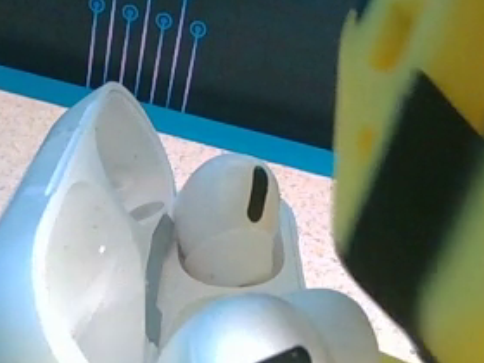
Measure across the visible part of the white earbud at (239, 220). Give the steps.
Actual span ≈ 1.3 cm
Opposite edges: (173, 220), (279, 220)
Apparent span = 279 - 173 = 106 px
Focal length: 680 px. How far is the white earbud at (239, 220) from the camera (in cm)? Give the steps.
Depth = focal length * actual span / apparent span = 680 * 1.3 / 106 = 8.3 cm
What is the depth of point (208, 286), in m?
0.08
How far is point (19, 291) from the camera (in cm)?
5.7
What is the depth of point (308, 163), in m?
0.70
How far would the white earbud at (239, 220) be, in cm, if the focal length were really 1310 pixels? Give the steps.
Depth = focal length * actual span / apparent span = 1310 * 1.3 / 106 = 16.1 cm
